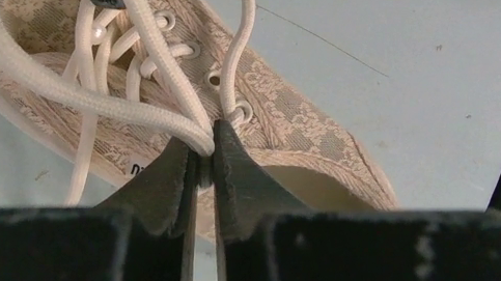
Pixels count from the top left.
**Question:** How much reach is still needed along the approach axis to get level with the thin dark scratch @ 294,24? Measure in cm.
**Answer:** About 9.3 centimeters.

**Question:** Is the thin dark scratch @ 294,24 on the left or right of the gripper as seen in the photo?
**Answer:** Confirmed: right.

